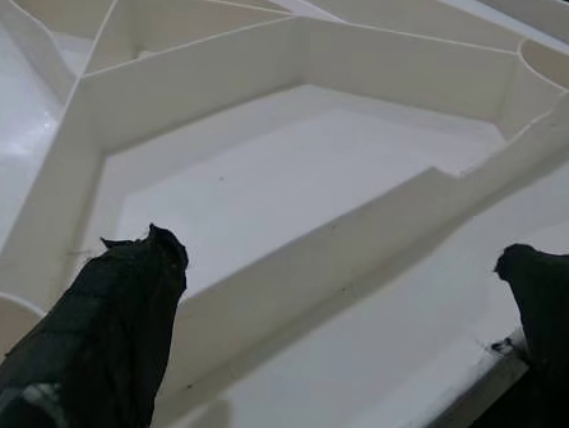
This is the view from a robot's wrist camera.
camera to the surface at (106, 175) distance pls About 20.9 centimeters from the camera.
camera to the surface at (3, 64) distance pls About 27.2 centimeters from the camera.
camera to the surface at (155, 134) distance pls About 22.9 centimeters from the camera.
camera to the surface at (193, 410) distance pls About 13.4 centimeters from the camera.
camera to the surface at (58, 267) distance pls About 17.0 centimeters from the camera.
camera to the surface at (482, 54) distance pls About 21.9 centimeters from the camera.
